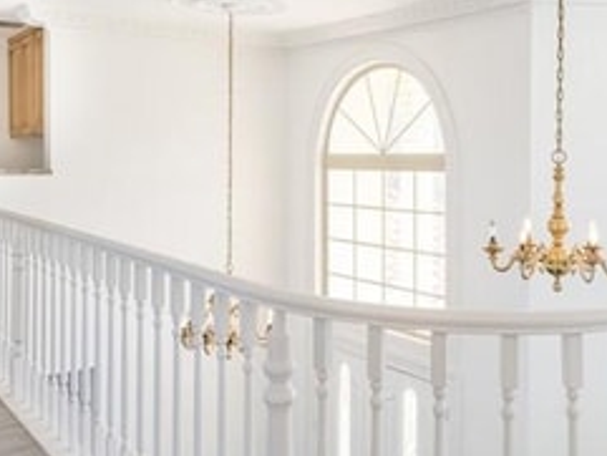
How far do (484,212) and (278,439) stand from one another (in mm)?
3518

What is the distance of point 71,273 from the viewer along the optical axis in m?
3.04

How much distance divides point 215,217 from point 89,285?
11.8 ft

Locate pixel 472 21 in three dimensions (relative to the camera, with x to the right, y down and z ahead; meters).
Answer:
(1.18, -1.44, 4.94)

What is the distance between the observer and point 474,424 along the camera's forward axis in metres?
4.91

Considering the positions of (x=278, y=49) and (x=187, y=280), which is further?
(x=278, y=49)

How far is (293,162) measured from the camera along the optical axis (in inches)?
272

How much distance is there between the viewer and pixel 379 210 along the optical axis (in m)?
6.13

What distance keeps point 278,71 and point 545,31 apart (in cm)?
296

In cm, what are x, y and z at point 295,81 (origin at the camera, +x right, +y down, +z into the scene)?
(-5, -138, 683)

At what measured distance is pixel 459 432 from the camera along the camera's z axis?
503cm

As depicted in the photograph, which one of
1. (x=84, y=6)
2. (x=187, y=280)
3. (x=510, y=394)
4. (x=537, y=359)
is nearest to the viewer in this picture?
(x=510, y=394)

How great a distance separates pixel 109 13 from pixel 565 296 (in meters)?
4.05

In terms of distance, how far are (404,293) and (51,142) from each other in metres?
3.04

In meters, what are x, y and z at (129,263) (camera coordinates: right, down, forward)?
(-0.55, 0.11, 2.45)

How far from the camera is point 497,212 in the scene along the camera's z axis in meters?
4.85

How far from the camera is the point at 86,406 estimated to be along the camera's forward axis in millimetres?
2932

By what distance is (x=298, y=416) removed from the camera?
4.86m

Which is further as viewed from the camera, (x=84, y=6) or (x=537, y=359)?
(x=84, y=6)

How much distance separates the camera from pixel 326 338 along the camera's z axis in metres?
1.61

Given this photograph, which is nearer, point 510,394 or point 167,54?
point 510,394

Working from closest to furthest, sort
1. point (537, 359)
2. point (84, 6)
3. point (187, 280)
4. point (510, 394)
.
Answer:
1. point (510, 394)
2. point (187, 280)
3. point (537, 359)
4. point (84, 6)

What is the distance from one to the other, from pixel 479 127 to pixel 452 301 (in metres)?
1.26
